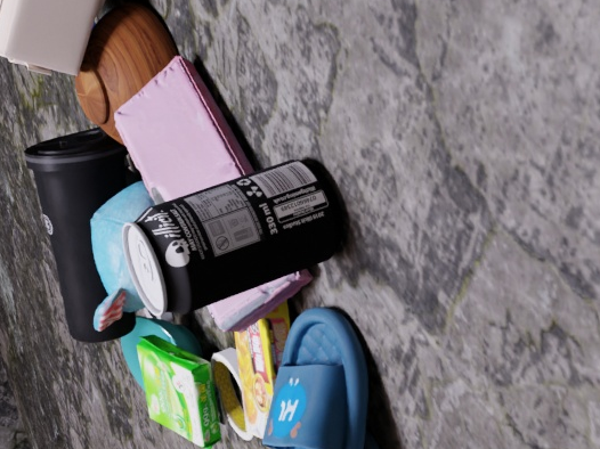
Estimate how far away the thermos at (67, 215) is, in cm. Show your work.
Opposite edges: (72, 132), (124, 334)
Real span across the view ≈ 21.9 cm
Span in the image = √((124 - 72)² + (334 - 132)²) = 209 px
Focal length ≈ 1050 px
Distance = focal length × real span / span in the image = 1050 × 21.9 / 209 = 110.0 cm
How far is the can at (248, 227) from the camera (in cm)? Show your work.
Opposite edges: (130, 275), (341, 198)
Real span across the view ≈ 16.3 cm
Span in the image = √((341 - 130)² + (275 - 198)²) = 225 px
Distance = focal length × real span / span in the image = 1050 × 16.3 / 225 = 76.1 cm
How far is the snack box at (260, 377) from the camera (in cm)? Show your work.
Opposite edges: (285, 302), (253, 435)
Real span across the view ≈ 12.0 cm
Span in the image = √((285 - 253)² + (435 - 302)²) = 137 px
Distance = focal length × real span / span in the image = 1050 × 12.0 / 137 = 92.0 cm
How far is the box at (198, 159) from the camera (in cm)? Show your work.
Opposite edges: (148, 82), (268, 313)
Real span across the view ≈ 21.9 cm
Span in the image = √((268 - 148)² + (313 - 82)²) = 260 px
Distance = focal length × real span / span in the image = 1050 × 21.9 / 260 = 88.4 cm
